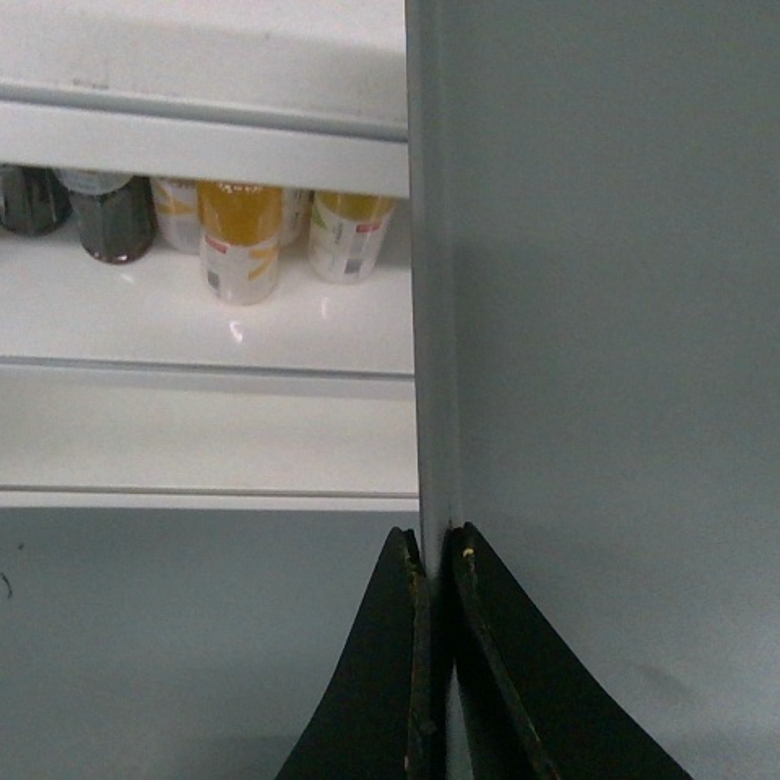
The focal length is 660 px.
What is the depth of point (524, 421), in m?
0.111
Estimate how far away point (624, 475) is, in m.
0.110
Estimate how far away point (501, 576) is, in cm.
8.4
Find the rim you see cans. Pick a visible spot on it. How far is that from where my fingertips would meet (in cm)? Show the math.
Where the fingertips would meet: at (427, 550), depth ~ 10.0 cm
Rim you see cans: at (241, 234), depth ~ 47.8 cm
Ahead = object depth - fingertip depth = 47.8 - 10.0 = 37.8 cm
Right of the fingertips ~ -10.3 cm
Down from the fingertips ~ -14.5 cm
Total distance = sqrt(ahead**2 + right**2 + down**2) = sqrt(37.8**2 + (-10.3)**2 + (-14.5)**2) = 41.8 cm
